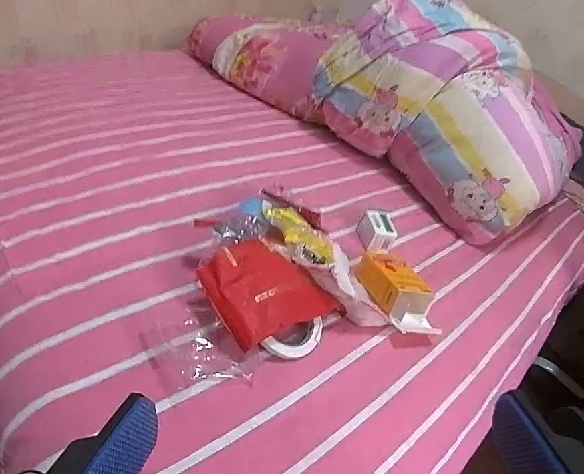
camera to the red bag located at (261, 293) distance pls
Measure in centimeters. 46.1 cm.
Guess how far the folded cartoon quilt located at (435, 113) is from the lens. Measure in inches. It's roughly 30.8 in from the lens.
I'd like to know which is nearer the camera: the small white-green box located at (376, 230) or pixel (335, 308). It's pixel (335, 308).
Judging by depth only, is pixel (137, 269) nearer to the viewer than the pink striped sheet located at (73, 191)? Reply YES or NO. YES.
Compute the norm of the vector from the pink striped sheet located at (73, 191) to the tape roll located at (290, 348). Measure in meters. I'd say 0.441 m.
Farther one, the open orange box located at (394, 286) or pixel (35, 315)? Looks like the open orange box located at (394, 286).
